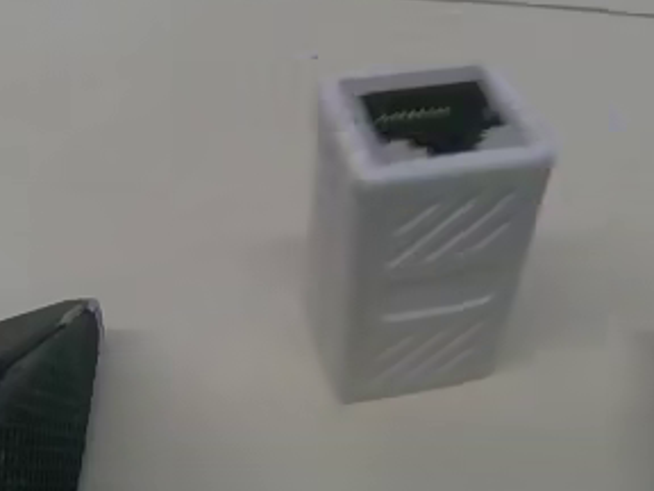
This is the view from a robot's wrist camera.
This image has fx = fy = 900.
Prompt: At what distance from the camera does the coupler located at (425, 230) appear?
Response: 8.3 cm or so.

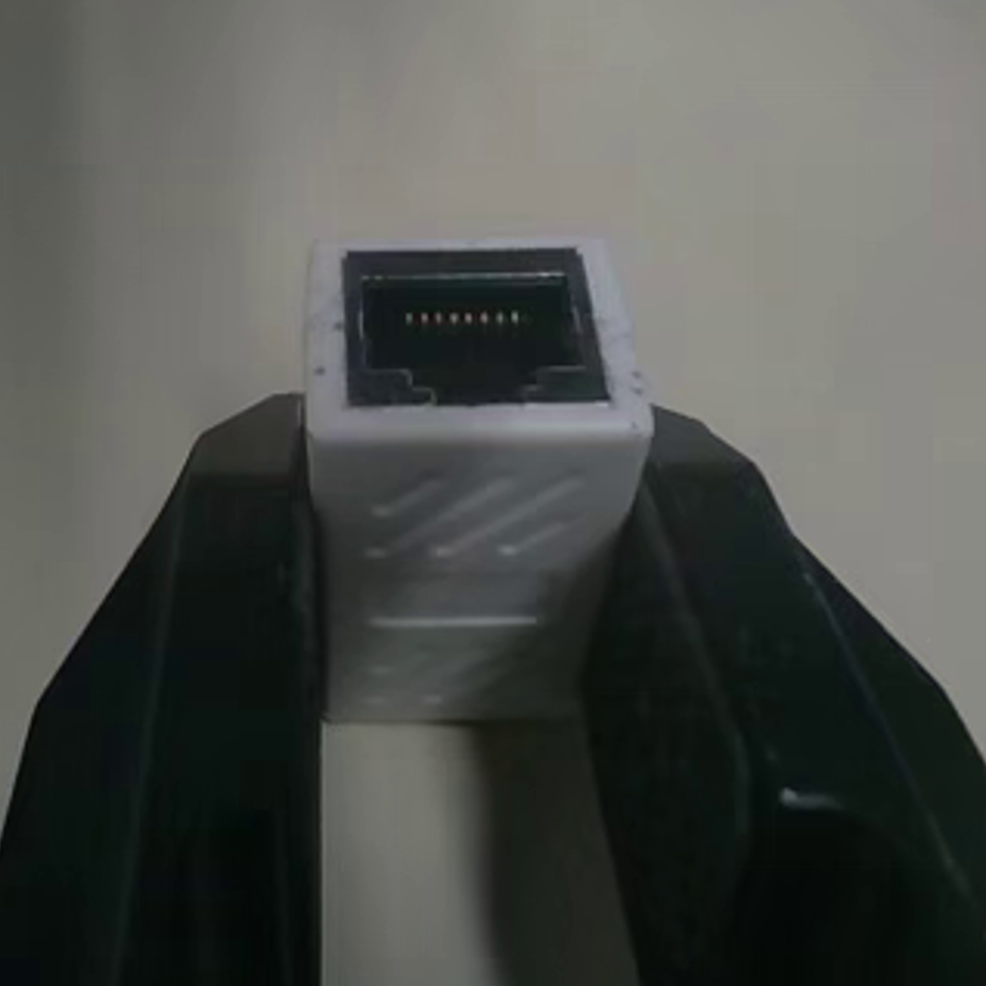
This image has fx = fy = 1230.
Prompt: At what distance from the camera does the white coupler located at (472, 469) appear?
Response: 7.3 cm or so.

